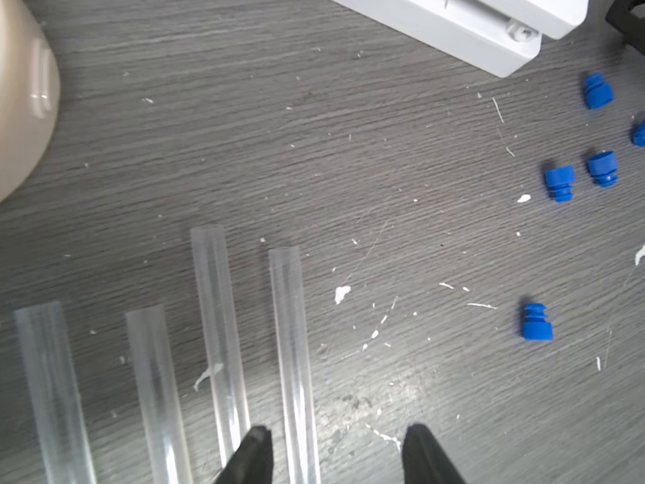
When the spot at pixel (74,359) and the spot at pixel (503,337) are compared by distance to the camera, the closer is the spot at pixel (74,359).
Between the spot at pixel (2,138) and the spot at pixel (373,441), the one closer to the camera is the spot at pixel (2,138).
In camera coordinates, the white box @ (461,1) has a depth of 198 millimetres.
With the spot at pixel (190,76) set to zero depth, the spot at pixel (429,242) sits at 28 millimetres.
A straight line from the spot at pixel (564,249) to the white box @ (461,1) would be 162 millimetres long.
